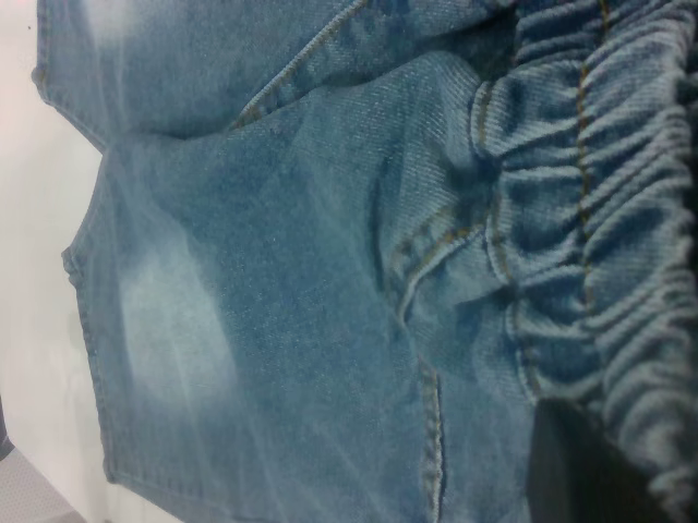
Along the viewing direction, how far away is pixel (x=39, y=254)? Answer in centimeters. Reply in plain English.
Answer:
56.4 centimeters.
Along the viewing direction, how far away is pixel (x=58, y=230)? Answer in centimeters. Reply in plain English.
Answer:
51.5 centimeters.
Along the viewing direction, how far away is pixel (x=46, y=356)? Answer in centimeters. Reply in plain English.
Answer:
59.7 centimeters.
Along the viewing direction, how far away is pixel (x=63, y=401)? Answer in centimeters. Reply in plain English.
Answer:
57.2 centimeters.
